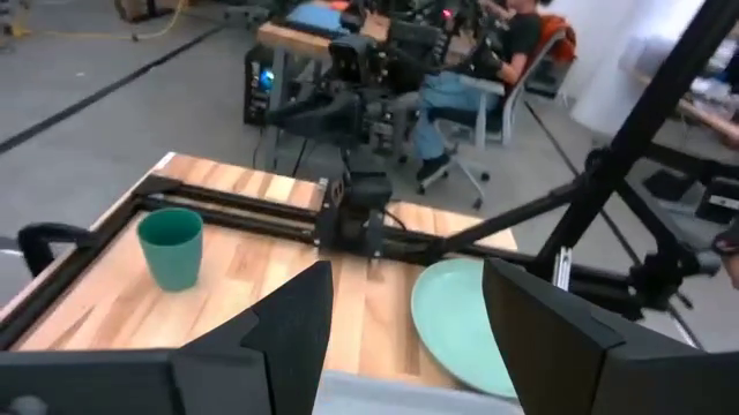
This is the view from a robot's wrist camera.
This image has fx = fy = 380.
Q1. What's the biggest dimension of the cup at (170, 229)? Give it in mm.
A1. 118 mm

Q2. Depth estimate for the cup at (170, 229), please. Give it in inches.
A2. 20.8 in

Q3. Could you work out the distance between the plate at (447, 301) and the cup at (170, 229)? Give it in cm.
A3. 44.6 cm

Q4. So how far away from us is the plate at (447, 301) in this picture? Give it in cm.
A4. 63.5 cm

